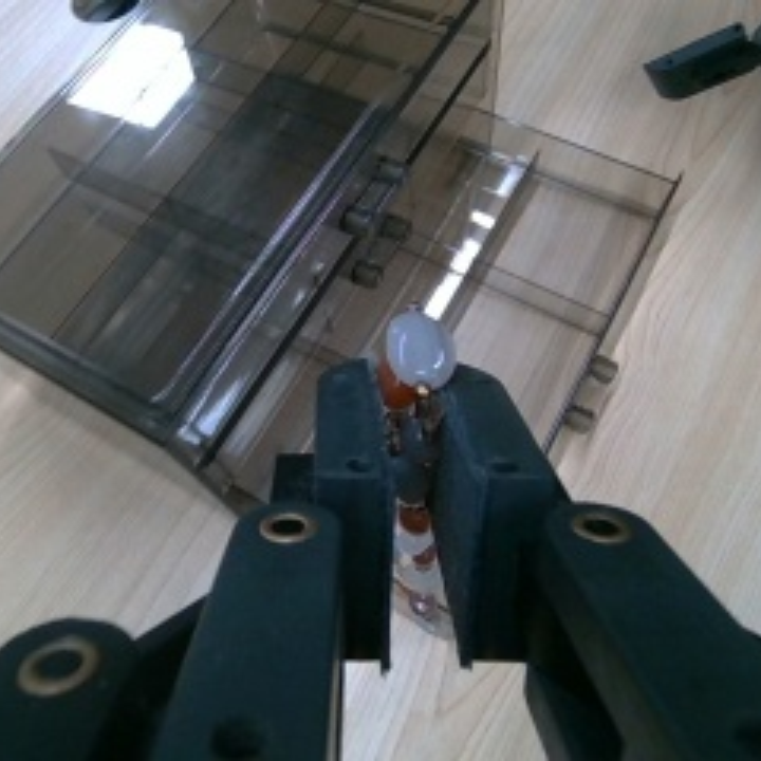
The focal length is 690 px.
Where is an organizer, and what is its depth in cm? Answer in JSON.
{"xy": [271, 182], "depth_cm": 26.6}
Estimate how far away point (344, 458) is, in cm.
8.2
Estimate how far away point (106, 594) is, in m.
0.289
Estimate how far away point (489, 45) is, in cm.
30.0
